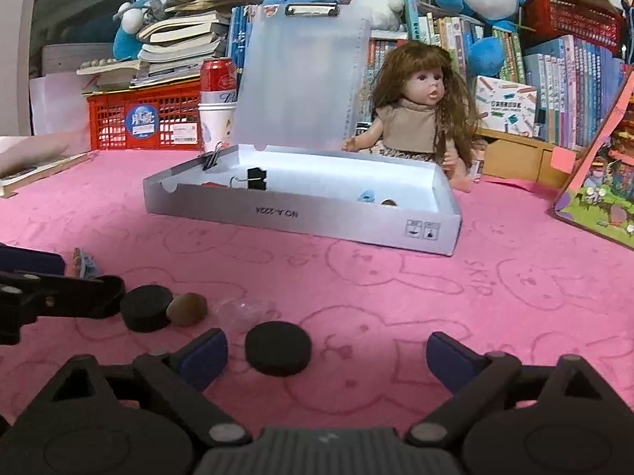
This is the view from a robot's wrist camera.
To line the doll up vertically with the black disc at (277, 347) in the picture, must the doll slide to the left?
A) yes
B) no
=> A
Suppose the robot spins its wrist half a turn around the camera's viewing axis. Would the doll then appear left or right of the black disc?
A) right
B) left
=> B
